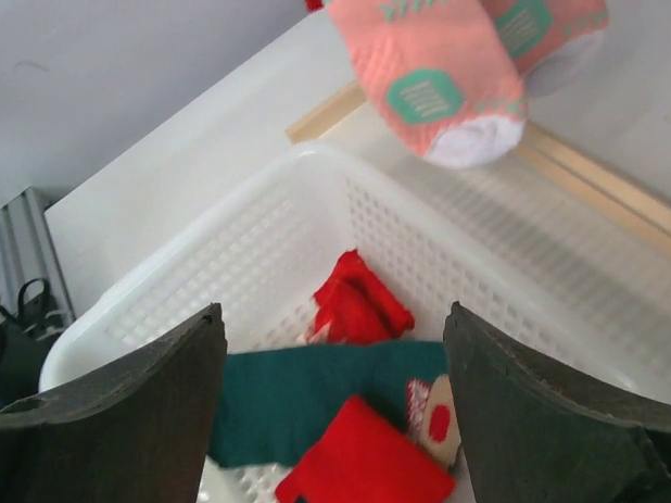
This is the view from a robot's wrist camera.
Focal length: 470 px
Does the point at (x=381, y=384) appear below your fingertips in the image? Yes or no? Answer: Yes.
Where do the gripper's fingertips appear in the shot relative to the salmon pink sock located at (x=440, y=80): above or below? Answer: In the shot, the gripper's fingertips are below the salmon pink sock located at (x=440, y=80).
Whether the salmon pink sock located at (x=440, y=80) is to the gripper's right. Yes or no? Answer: yes
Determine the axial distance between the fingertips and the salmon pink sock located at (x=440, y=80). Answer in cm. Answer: The salmon pink sock located at (x=440, y=80) lies ahead of the gripper tips, along the gripper axis, by 18.6 centimeters.
